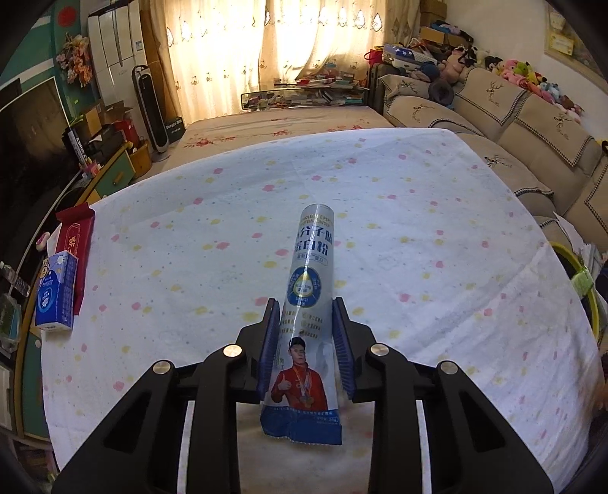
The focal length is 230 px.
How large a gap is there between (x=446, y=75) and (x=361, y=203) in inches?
89.94

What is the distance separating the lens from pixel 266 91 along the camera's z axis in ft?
6.27

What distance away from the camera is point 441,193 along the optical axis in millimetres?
221

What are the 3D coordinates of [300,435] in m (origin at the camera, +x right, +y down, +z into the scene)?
(0.000, 0.071, 0.070)

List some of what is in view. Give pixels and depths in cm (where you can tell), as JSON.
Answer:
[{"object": "silver protein powder packet", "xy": [310, 300], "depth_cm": 10.4}, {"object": "blue tissue pack", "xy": [54, 296]}, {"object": "red box", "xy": [74, 239]}, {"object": "dotted tablecloth", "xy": [418, 236], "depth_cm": 18.6}]

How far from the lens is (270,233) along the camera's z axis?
18.6 centimetres

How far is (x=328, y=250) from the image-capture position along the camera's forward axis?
12.7 centimetres

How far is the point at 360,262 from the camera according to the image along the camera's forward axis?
0.558ft

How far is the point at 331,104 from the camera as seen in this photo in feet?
6.30

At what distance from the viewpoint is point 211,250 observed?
0.18 m

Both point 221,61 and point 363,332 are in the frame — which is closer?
point 363,332

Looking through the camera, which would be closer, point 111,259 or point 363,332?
point 363,332

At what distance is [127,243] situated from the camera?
0.585 ft

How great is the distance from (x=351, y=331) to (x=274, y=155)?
201 mm

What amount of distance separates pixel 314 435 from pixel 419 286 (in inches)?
5.00

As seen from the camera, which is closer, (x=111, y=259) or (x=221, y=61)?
(x=111, y=259)

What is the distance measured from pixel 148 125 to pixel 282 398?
229.8 cm

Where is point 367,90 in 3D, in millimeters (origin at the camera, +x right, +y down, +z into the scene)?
(666, -1615, 1891)
